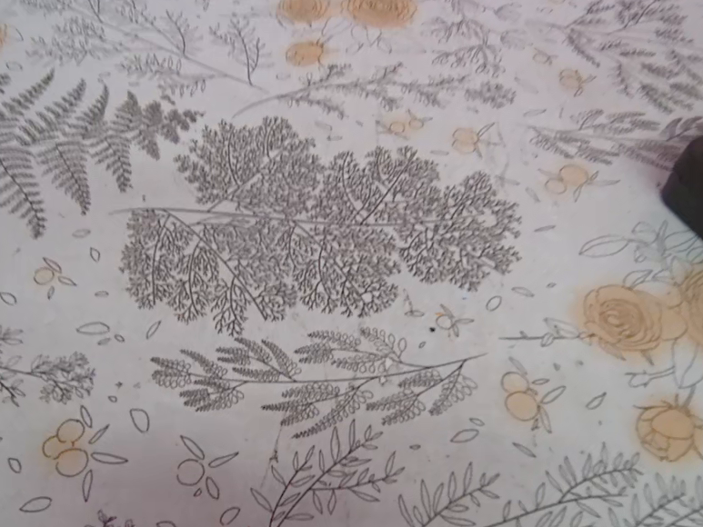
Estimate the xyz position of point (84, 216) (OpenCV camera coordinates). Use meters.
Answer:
(-0.108, -0.017, 0.241)

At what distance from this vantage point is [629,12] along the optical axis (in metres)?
0.337

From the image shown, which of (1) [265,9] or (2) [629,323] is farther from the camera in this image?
(1) [265,9]

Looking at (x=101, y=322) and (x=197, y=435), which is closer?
(x=197, y=435)

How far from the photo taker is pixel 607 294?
0.227 m

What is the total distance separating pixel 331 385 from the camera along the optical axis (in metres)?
0.201

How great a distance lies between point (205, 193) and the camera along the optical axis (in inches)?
9.87

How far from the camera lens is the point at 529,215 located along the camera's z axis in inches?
9.79

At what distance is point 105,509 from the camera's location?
17.5cm

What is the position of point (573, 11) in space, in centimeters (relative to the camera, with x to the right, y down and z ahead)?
(11.8, -12.6, 33.6)

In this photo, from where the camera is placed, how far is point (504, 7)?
1.107 ft

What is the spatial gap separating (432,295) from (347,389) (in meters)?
0.047

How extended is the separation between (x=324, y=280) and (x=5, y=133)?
0.538ft

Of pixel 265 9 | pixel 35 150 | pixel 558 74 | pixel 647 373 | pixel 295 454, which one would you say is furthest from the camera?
pixel 265 9

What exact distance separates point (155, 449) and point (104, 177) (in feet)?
0.391

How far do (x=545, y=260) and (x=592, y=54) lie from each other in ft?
0.436

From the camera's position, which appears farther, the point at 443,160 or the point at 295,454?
the point at 443,160

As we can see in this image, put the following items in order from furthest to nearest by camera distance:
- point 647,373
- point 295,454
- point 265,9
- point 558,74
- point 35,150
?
point 265,9, point 558,74, point 35,150, point 647,373, point 295,454

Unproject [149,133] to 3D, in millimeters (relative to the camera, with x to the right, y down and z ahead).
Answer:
(-92, -54, 271)

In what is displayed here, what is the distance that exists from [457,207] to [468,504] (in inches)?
4.41

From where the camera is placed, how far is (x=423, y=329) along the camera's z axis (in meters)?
0.216

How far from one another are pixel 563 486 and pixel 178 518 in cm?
11.4

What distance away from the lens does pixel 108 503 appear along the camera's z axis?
17.6 centimetres
